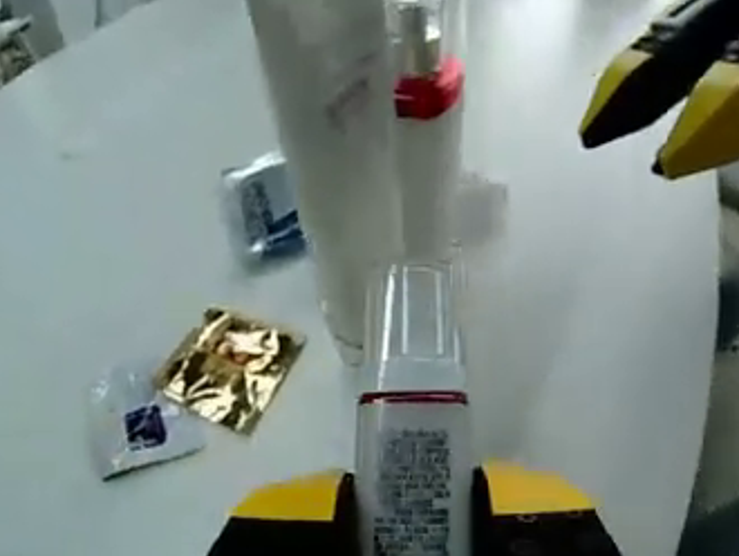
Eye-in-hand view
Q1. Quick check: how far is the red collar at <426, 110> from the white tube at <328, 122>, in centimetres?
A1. 5.4

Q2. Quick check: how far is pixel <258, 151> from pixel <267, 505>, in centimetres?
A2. 33.4

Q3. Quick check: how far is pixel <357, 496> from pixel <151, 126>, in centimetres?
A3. 45.3

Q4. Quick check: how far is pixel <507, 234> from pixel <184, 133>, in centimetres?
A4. 31.4

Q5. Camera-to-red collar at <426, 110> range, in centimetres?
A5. 16.5

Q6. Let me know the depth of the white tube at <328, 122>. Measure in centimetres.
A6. 12.6

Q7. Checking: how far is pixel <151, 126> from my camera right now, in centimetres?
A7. 43.8

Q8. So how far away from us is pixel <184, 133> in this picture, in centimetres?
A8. 41.7

